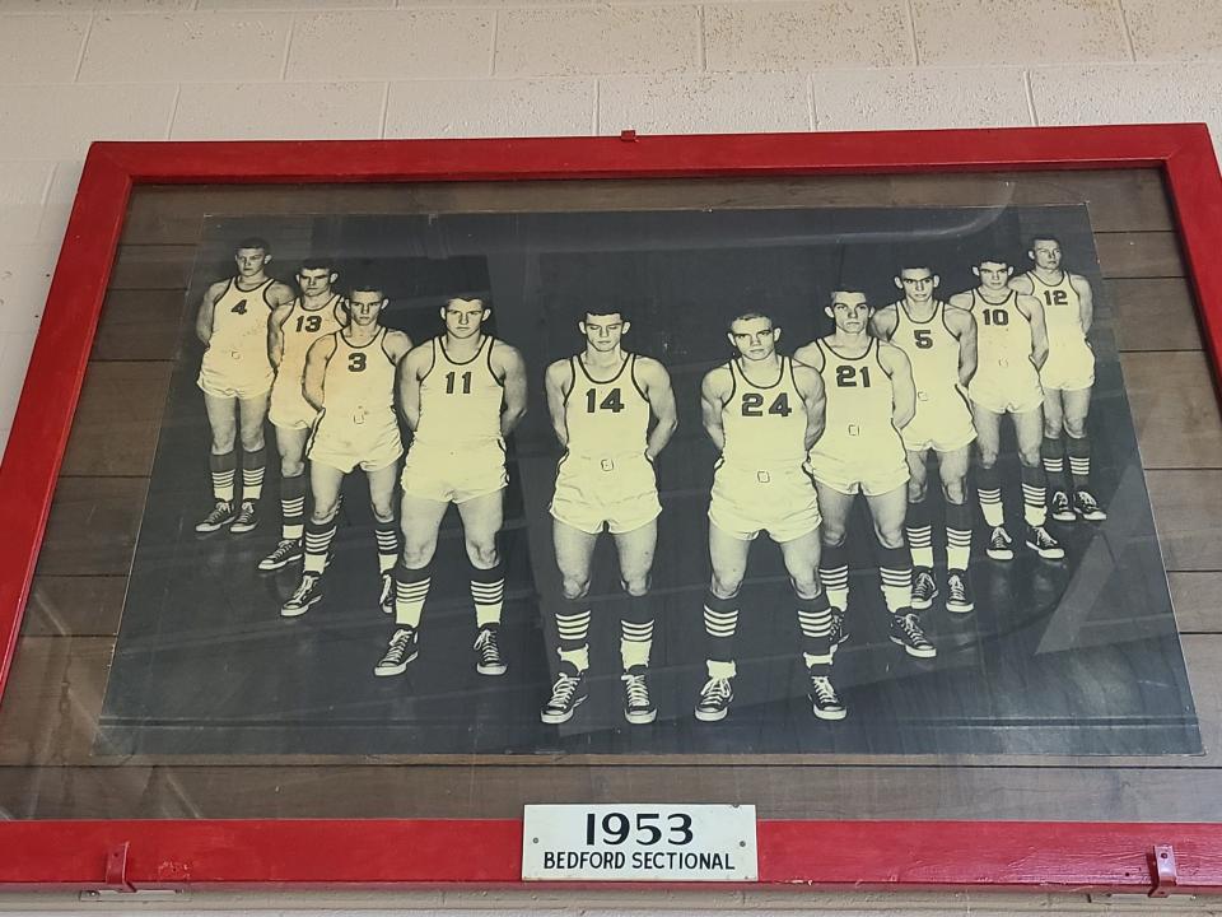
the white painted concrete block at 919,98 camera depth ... 127.9 in
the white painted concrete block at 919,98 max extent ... 15.6 in
